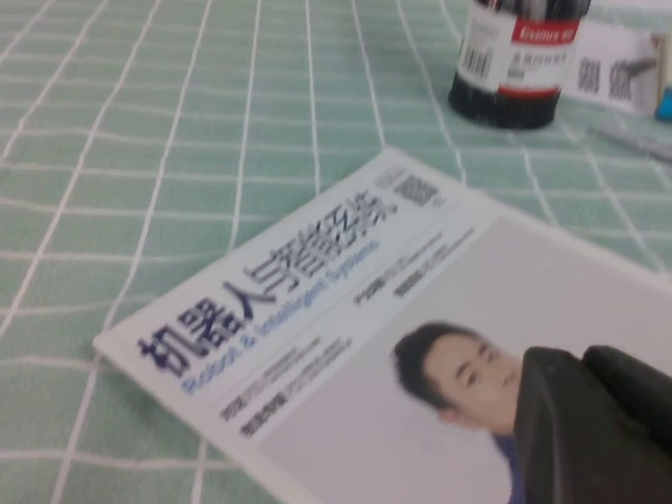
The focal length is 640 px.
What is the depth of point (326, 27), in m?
0.628
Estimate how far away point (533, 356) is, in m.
0.111
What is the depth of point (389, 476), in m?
0.233
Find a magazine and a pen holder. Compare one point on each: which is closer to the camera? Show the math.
Magazine: at (347, 315), depth ≈ 29.1 cm
Pen holder: at (515, 64), depth ≈ 45.3 cm
Comparison: 29.1 < 45.3
Closer to the camera: magazine
